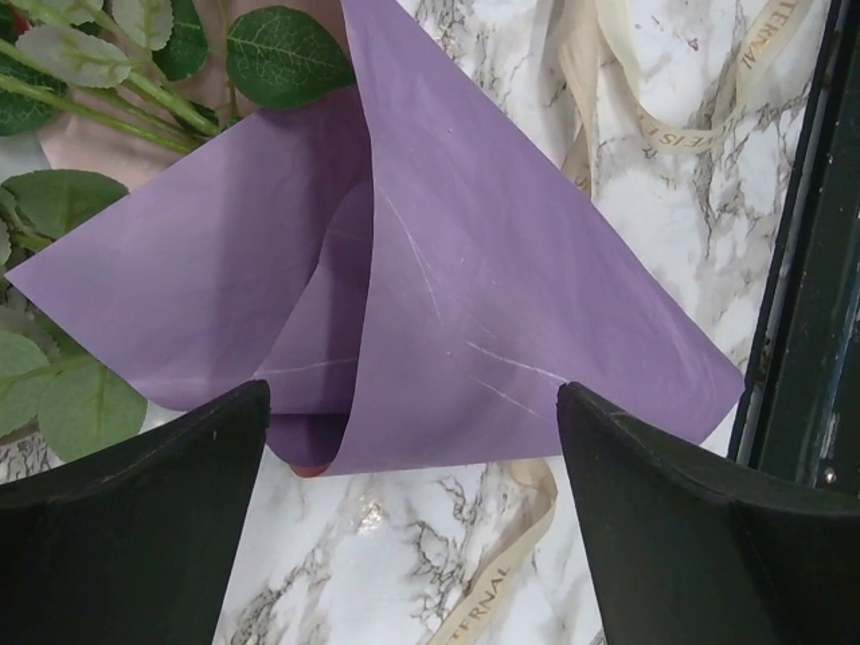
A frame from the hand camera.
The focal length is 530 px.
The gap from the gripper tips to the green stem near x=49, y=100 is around 16.0 cm.
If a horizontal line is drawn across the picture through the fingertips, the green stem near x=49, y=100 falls above it.
